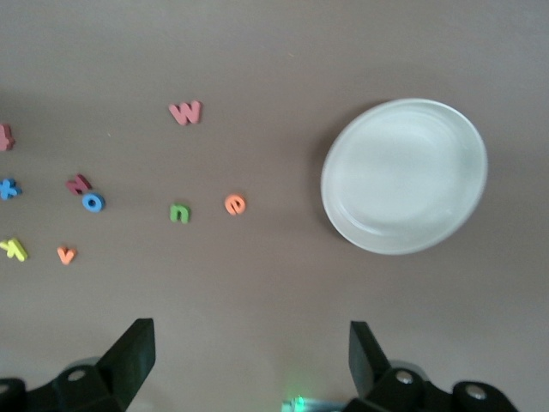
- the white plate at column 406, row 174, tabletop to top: 2 centimeters
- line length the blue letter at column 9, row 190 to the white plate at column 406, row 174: 52 centimeters
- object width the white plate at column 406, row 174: 20 centimeters
